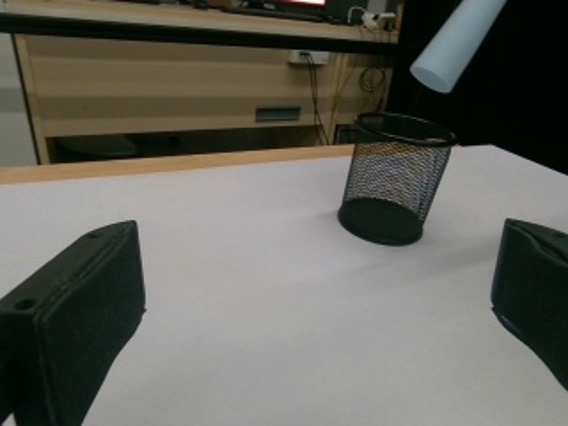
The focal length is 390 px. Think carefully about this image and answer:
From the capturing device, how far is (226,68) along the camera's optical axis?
1.434 m

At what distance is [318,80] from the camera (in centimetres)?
163.1

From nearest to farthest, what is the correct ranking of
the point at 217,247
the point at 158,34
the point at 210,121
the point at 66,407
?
the point at 66,407
the point at 217,247
the point at 158,34
the point at 210,121

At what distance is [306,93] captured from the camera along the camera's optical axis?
164.3 cm

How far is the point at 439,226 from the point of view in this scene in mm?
390

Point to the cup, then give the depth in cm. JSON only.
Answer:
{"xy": [396, 178], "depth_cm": 32.0}

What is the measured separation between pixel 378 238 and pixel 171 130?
4.174ft

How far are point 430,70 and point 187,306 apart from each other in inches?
8.67

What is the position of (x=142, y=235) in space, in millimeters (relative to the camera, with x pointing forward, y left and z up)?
(314, 116, -18)

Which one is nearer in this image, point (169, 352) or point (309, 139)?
point (169, 352)

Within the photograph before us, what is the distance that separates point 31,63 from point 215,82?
0.593 metres

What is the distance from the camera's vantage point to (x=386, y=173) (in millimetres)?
322

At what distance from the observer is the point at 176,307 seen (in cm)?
24.6

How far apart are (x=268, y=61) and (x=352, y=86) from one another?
0.429 meters

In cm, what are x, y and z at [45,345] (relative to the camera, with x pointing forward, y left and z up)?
(5.7, 3.6, -2.0)

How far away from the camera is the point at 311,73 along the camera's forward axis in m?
1.604

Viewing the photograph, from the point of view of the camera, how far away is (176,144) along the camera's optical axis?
2010mm

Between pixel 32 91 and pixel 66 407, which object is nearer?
pixel 66 407
